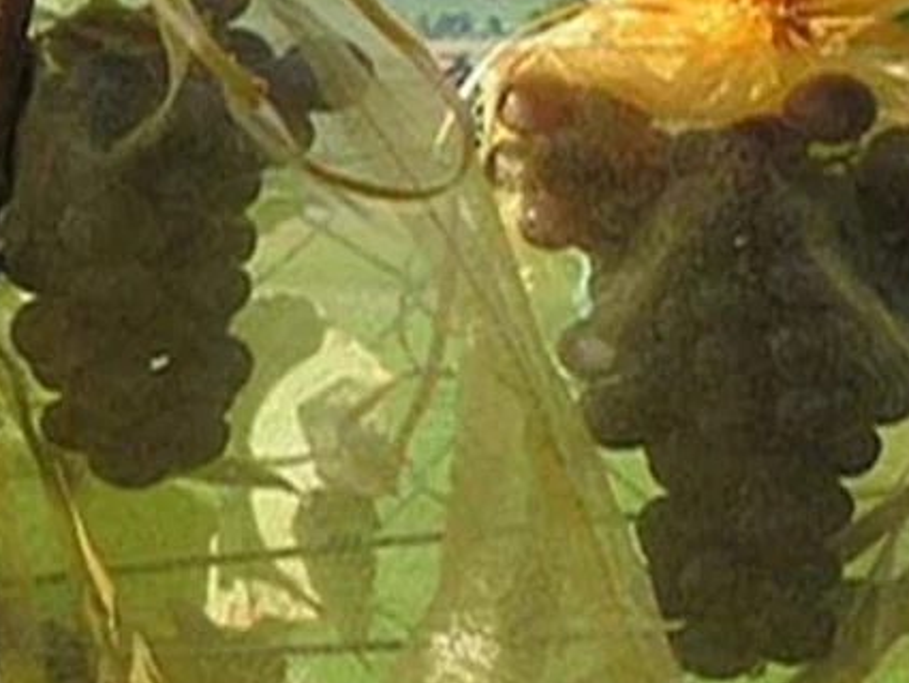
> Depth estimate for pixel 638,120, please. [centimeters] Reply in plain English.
In this image, the depth of pixel 638,120 is roughly 100.8 centimeters.
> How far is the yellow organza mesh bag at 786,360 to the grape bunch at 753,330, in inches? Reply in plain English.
The distance separating the yellow organza mesh bag at 786,360 and the grape bunch at 753,330 is roughly 0.3 inches.
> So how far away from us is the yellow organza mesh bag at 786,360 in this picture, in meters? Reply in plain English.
In camera coordinates, the yellow organza mesh bag at 786,360 has a depth of 0.997 meters.
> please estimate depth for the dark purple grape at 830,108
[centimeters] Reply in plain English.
The dark purple grape at 830,108 appears at a camera distance of 100.5 centimeters.
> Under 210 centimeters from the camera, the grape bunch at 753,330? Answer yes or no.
yes
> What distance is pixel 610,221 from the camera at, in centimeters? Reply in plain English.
The depth of pixel 610,221 is 100.8 centimeters.
